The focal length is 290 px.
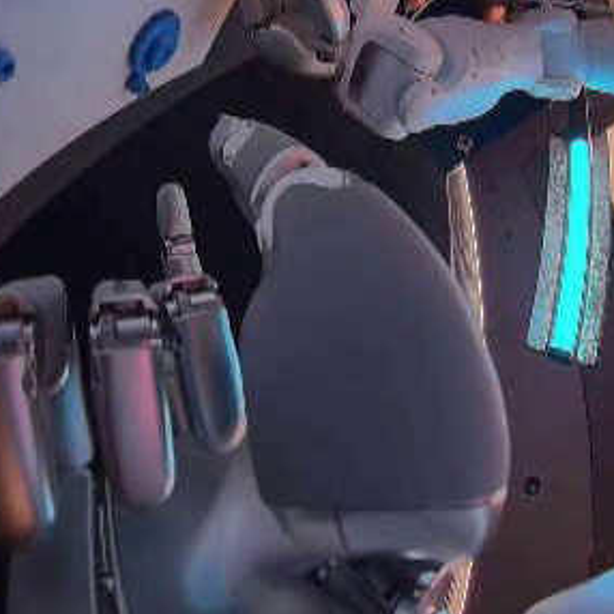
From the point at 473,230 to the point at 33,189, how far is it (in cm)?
245.9

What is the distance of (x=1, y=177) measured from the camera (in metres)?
0.129

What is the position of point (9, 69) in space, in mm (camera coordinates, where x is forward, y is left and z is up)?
(68, 141, 89)

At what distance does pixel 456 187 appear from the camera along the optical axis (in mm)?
2368

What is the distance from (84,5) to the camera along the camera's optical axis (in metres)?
0.099

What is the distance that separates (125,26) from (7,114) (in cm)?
11.2

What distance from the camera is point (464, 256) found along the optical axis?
78.33 inches

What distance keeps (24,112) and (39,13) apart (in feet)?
0.230

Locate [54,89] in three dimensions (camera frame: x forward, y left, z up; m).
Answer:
(0.129, 0.180, 0.124)

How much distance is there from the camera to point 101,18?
0.122m

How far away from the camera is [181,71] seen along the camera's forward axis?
310mm

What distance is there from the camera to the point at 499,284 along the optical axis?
1736mm

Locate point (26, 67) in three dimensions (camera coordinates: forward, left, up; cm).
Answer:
(9.0, 16.4, 11.1)

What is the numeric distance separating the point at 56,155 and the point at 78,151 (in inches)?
1.48

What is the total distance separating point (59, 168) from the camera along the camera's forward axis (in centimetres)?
21.3

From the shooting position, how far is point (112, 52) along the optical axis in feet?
0.529
